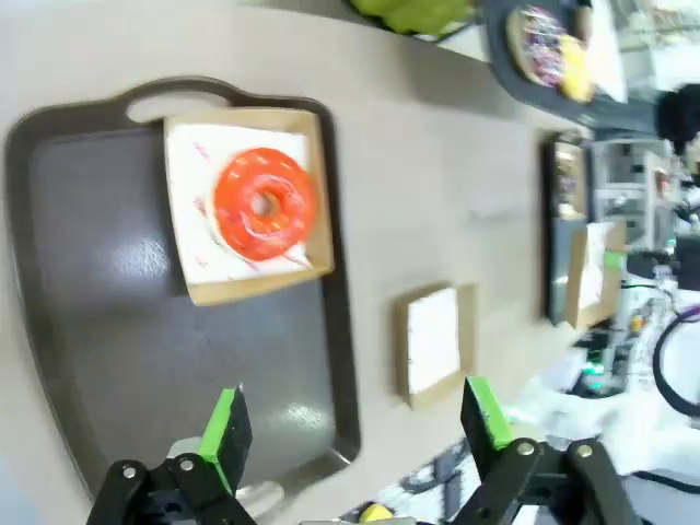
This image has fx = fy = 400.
How much is the distance from the red donut at pixel (x=263, y=205) to the surface at (x=396, y=231)? Reply in plain English.
Going straight from the red donut at pixel (x=263, y=205) to the surface at (x=396, y=231) covers 7.4 inches.
Report the depth value at the red donut at pixel (x=263, y=205). Reply in plain English.
In camera coordinates, the red donut at pixel (x=263, y=205) has a depth of 12.3 inches.
Which sits closer to the camera, the empty box at pixel (x=434, y=342) or the surface at (x=529, y=268), in this frame? Reply in plain English.
Of the empty box at pixel (x=434, y=342) and the surface at (x=529, y=268), the one in front from the camera's view is the empty box at pixel (x=434, y=342).
is the camera less than 4.2 inches away from the surface at (x=61, y=51)
True or false?
false
Please determine whether the surface at (x=396, y=231) is closer to the camera than the surface at (x=194, y=303). True or false?
false
